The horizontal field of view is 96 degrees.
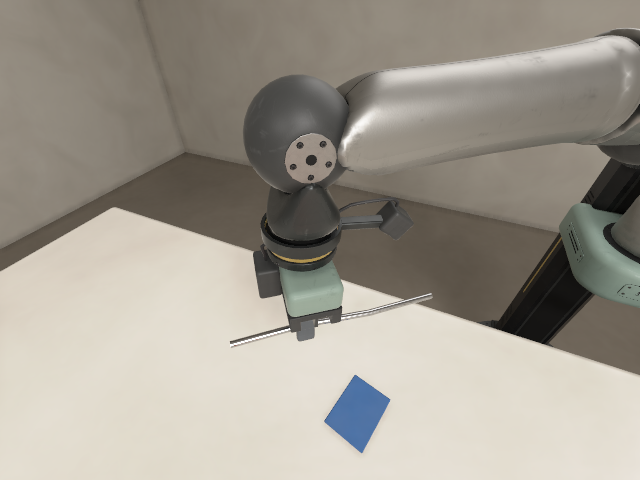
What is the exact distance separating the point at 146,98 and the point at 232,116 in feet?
2.396

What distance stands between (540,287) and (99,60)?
2894 millimetres

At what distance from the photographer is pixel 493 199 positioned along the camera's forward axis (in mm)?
2008

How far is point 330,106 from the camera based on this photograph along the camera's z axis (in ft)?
0.558

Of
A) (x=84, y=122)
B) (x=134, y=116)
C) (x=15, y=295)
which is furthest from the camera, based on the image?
(x=134, y=116)

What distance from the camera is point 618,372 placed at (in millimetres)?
445

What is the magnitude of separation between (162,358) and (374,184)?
2070 mm

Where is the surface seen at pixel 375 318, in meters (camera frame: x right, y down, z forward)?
(0.099, 0.140, 0.519)

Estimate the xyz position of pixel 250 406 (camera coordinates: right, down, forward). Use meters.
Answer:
(-0.098, 0.234, 0.408)

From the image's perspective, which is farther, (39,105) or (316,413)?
(39,105)

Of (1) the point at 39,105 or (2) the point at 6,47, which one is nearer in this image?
(2) the point at 6,47

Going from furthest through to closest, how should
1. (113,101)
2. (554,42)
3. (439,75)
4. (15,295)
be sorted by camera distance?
(113,101) > (554,42) > (15,295) > (439,75)

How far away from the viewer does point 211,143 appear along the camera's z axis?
2744 mm

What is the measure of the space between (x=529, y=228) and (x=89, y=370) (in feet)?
7.862

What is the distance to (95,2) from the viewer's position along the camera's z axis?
1.948 m

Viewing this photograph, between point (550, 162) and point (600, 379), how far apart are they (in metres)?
1.760

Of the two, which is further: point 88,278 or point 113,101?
point 113,101

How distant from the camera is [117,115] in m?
2.263

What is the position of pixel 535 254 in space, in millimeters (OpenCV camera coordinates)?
(1340, 90, 1801)

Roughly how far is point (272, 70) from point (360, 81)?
7.345 feet

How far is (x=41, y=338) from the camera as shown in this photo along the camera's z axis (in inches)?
19.19

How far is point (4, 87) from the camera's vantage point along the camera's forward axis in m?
1.661

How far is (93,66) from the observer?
6.668ft
